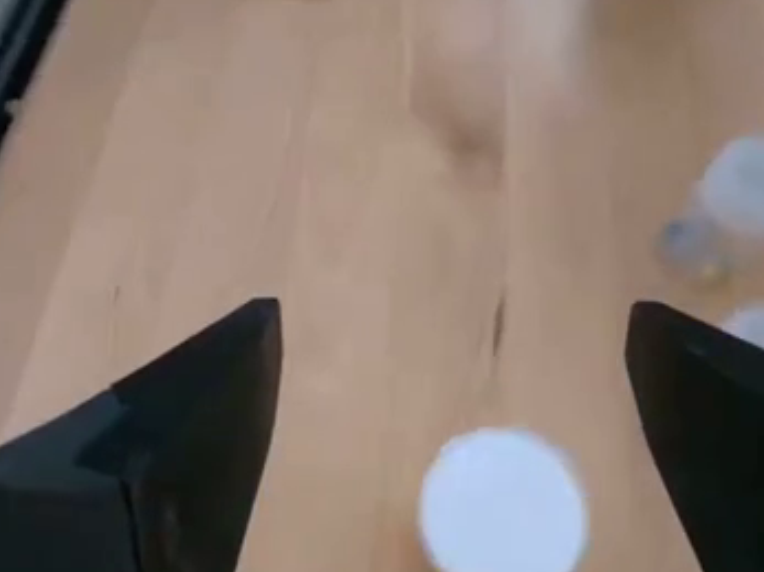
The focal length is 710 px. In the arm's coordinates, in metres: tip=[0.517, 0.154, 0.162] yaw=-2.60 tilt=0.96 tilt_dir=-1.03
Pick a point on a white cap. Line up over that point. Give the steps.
White cap: pixel (500, 515)
Where the gripper would land: (426, 497)
Gap right in the image ≈ 0.019 m
Gap up in the image ≈ -0.005 m
Image right, in the arm's axes = (cos(yaw), sin(yaw)) = (cos(-2.60), sin(-2.60)) = (-0.857, -0.516)
Image up, in the arm's axes = (-sin(yaw), cos(yaw)) = (0.516, -0.857)
Move = gap right × image right + gap up × image up = 0.019 × (-0.857, -0.516) + (-0.005) × (0.516, -0.857) = (-0.019, -0.006) m
New position = tip + move = (0.517, 0.154) + (-0.019, -0.006) = (0.498, 0.148) m
Distance to move = √((-0.019)² + (-0.006)²) = 0.01992 m
Lined up to begin with (within 0.02 m)? 0.01992 < 0.02, so yes
